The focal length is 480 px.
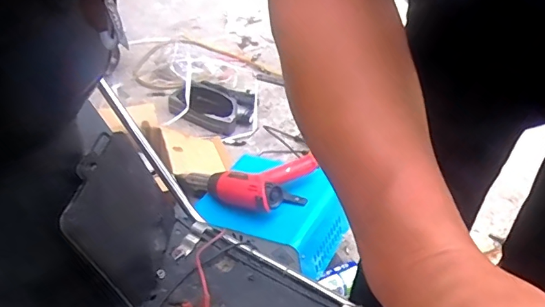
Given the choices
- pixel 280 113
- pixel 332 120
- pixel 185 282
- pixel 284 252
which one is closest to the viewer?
pixel 332 120

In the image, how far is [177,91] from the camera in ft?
5.007

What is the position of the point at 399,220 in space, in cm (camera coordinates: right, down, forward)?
(6.0, 3.2, 22.8)

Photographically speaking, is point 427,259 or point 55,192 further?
point 55,192

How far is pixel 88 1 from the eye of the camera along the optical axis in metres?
0.434

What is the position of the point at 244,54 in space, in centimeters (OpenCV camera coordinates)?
(-10.0, -34.9, 172.3)

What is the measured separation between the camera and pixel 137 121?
3.967 ft

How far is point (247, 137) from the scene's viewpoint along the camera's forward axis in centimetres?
140.3

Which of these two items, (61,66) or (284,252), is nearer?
(61,66)

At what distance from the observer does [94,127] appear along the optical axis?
77.1cm

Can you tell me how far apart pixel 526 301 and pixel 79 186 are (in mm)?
543

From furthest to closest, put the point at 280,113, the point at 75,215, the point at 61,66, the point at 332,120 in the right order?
the point at 280,113 > the point at 75,215 > the point at 61,66 > the point at 332,120

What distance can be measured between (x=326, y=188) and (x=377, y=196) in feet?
2.406

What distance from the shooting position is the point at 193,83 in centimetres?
146.8

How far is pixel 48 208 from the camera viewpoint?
1.931 feet

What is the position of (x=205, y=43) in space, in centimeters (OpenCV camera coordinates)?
(-24.6, -40.5, 180.4)

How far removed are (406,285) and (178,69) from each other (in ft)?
4.540

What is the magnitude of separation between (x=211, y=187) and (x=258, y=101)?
57.6cm

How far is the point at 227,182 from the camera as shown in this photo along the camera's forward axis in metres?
0.954

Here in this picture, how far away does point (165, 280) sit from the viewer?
71.9cm

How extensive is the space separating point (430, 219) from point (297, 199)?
0.729 metres

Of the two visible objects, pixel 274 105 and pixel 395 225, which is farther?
pixel 274 105

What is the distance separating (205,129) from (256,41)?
1.760 ft
